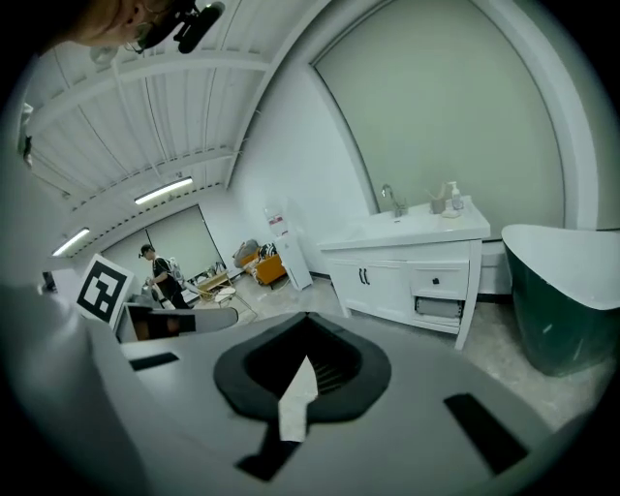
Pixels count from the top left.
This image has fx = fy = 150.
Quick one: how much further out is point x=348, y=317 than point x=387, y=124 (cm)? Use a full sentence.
Relative to point x=387, y=124, point x=348, y=317 is further back by 37 cm.
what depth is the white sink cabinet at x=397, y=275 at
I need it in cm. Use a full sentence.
Relative to the camera, the white sink cabinet at x=397, y=275 sits at a depth of 74 cm.
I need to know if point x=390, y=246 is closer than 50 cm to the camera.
No
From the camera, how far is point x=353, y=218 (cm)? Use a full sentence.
Judging by eye, point x=353, y=218 is 138 cm from the camera.
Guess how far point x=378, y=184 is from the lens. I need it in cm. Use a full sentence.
The image puts point x=378, y=184 at a depth of 120 cm.
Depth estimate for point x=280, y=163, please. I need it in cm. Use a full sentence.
In this image, the depth of point x=280, y=163 is roughly 184 cm.
